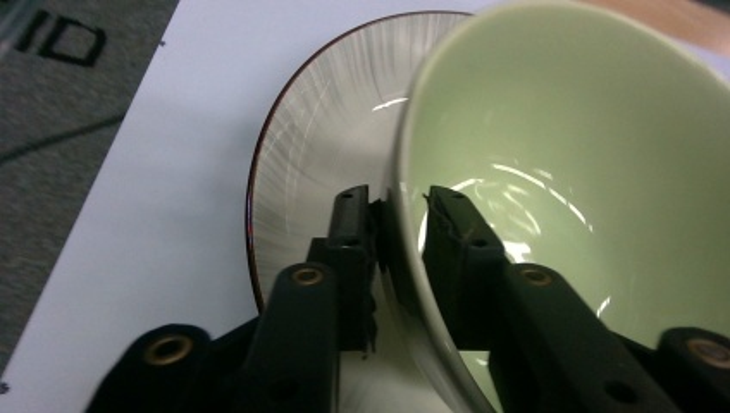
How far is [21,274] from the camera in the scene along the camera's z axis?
2.054ft

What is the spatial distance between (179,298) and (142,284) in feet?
0.04

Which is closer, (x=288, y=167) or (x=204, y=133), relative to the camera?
(x=288, y=167)

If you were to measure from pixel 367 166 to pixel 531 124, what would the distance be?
7.0 cm

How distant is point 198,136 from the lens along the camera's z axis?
5.42 inches

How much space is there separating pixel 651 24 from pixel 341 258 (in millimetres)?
339

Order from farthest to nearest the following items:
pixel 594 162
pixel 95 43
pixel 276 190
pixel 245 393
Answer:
pixel 95 43
pixel 594 162
pixel 276 190
pixel 245 393

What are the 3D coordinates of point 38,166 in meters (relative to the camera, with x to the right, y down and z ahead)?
(-0.610, -0.076, 0.693)

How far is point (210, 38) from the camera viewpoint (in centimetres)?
15.5

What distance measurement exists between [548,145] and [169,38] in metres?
0.16

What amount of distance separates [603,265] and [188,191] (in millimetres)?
176

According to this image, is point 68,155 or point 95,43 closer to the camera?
point 68,155

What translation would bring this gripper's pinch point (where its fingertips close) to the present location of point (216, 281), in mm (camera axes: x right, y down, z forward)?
(-58, 17, 8)

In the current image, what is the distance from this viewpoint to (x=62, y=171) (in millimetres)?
700

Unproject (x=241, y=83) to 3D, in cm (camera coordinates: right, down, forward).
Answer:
(-5.0, -5.0, 15.1)

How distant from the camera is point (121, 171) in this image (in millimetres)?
126

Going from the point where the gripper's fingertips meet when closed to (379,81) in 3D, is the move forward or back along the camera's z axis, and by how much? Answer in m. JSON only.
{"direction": "forward", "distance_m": 0.035}

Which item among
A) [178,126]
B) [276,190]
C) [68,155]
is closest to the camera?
[276,190]

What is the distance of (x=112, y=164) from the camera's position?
126mm

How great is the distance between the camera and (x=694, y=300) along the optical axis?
0.14m

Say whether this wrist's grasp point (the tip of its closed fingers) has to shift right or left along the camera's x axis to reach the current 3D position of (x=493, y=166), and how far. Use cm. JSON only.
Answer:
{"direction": "right", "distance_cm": 4.6}

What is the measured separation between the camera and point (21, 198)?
2.187 feet

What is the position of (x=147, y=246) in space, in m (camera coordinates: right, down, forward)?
(-0.070, 0.013, 0.120)

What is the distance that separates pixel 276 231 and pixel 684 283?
0.504 feet

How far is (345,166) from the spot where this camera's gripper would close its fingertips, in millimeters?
39

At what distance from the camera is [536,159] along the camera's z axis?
0.17m

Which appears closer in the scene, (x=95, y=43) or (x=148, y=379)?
(x=148, y=379)
